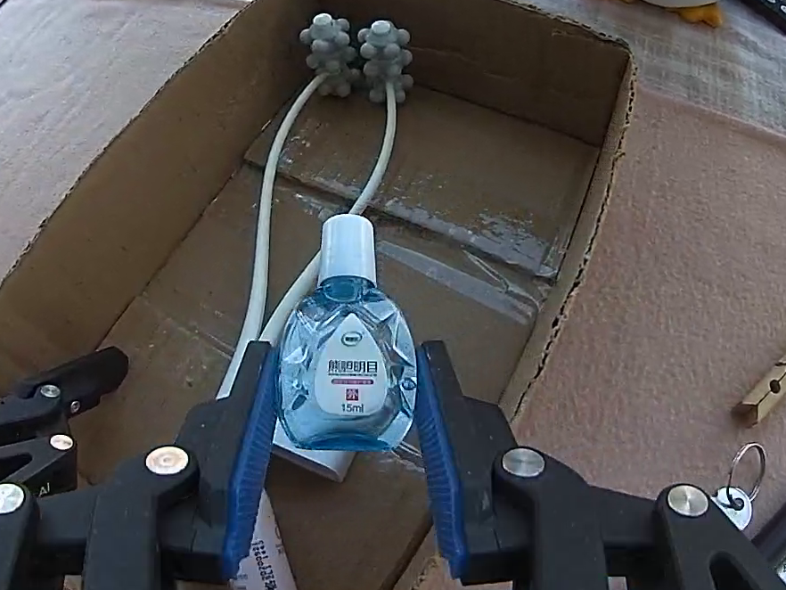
Prompt: which one closer to camera, the white cap near (348,237) or the brown cardboard box?
Response: The white cap.

Prompt: narrower than 10 millimetres, the blue eye-drop bottle?
Response: No.

